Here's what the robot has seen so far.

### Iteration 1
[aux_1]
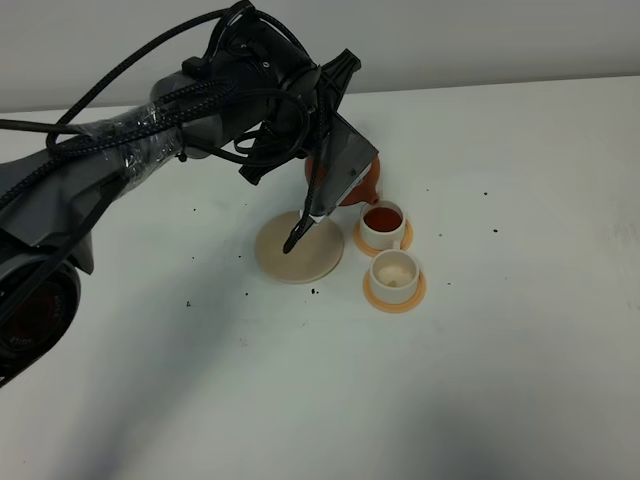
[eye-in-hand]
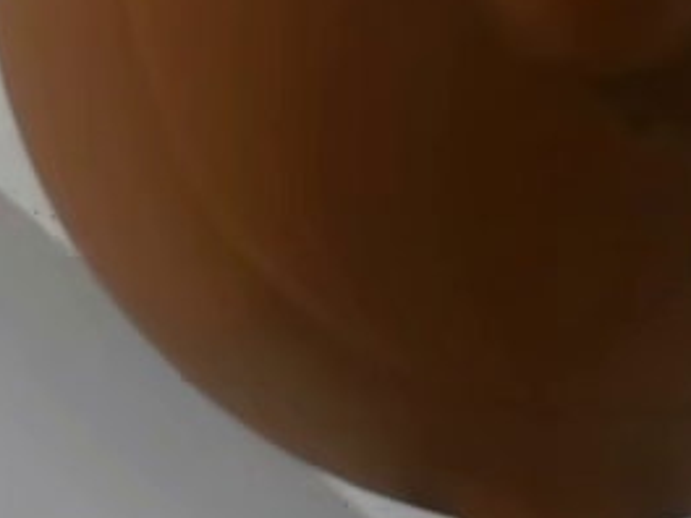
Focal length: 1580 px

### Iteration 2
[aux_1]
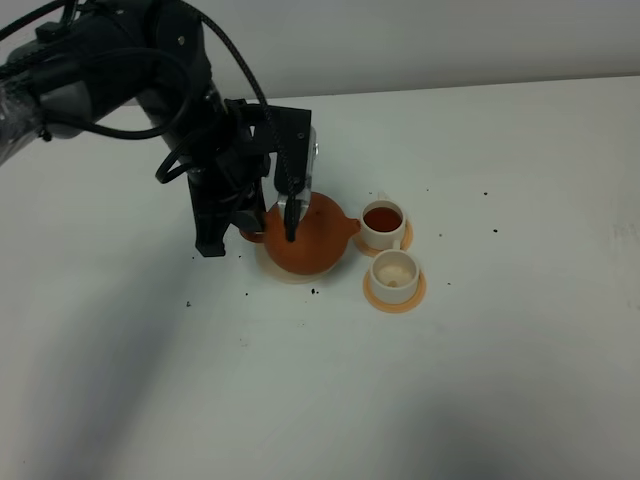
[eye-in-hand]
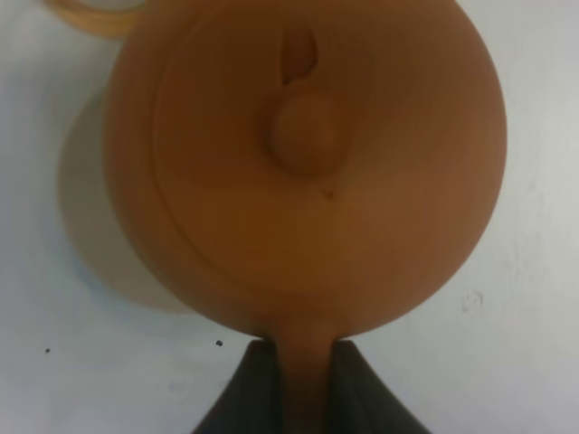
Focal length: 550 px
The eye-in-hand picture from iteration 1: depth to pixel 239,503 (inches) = 15
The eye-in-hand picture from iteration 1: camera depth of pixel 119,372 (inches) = 15
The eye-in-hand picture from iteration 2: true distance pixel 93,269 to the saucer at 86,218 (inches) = 1
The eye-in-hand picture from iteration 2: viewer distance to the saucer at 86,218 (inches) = 10
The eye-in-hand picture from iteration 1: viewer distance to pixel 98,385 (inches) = 15
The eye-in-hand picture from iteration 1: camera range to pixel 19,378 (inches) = 15
